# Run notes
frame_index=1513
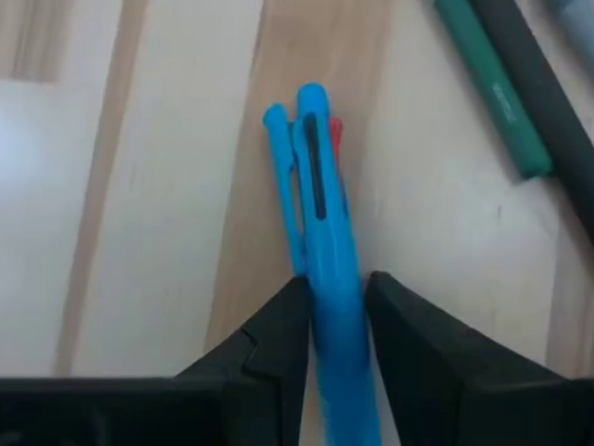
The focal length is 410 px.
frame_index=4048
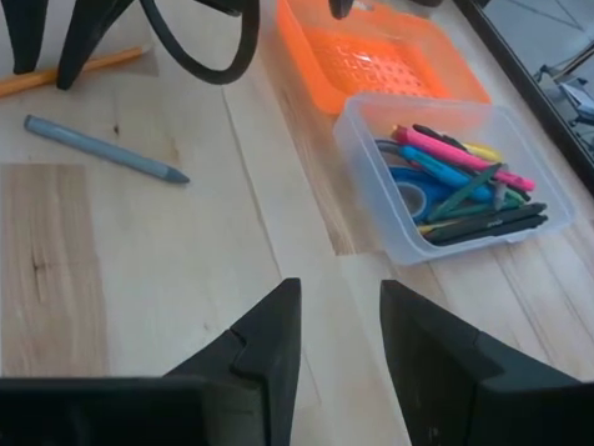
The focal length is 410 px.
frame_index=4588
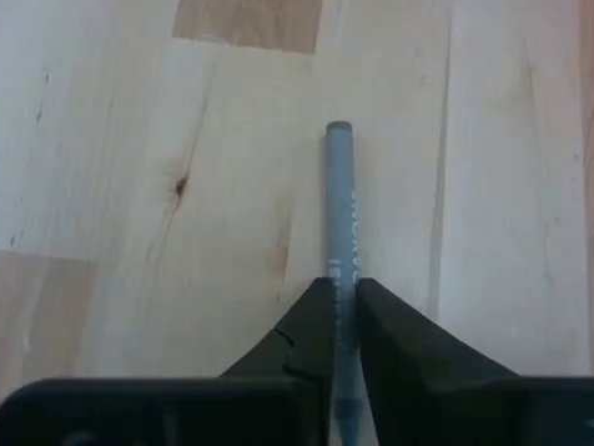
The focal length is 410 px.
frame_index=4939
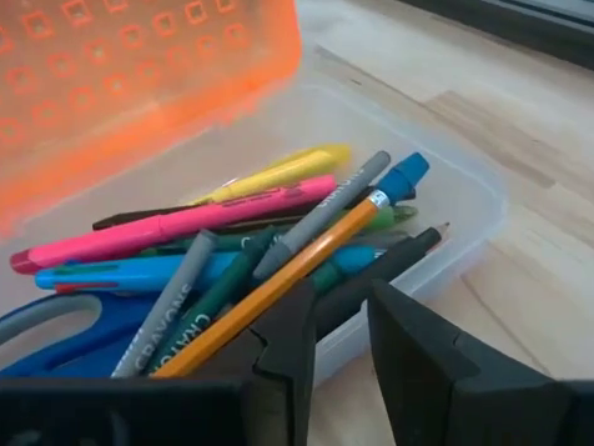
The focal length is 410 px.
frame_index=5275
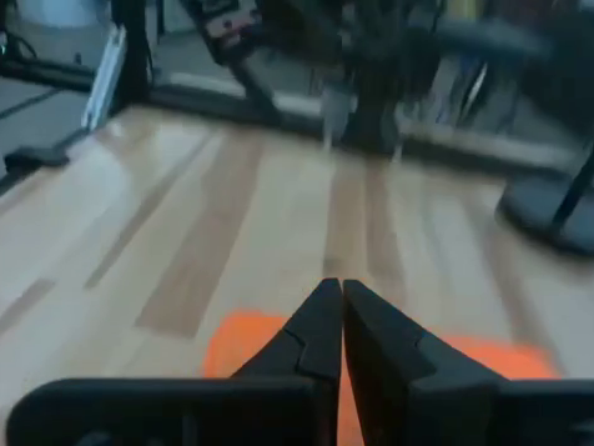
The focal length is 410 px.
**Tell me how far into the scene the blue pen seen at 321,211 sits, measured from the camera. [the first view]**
Looking through the camera, the blue pen seen at 321,211 is about 96 mm away.

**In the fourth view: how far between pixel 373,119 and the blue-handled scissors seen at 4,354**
The distance of pixel 373,119 from the blue-handled scissors seen at 4,354 is about 210 mm.

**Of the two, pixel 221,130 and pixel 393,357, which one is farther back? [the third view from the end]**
Between pixel 221,130 and pixel 393,357, the greater distance from the camera belongs to pixel 221,130.

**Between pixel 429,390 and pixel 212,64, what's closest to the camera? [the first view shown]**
In the depth comparison of pixel 429,390 and pixel 212,64, the closer one is pixel 429,390.

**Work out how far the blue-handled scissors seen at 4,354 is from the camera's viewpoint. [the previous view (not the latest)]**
The distance from the camera to the blue-handled scissors seen at 4,354 is 163 mm.

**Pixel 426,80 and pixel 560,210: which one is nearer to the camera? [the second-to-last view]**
From the camera's viewpoint, the closer of pixel 426,80 and pixel 560,210 is pixel 560,210.

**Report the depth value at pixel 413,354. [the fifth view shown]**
Looking through the camera, pixel 413,354 is about 66 mm away.

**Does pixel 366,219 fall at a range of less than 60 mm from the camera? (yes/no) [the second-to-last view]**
No.

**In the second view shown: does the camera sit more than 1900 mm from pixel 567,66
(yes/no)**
Yes.

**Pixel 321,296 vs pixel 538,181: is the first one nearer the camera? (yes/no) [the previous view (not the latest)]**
Yes.

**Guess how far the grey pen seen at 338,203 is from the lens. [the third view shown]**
The camera sees the grey pen seen at 338,203 at a depth of 115 mm.

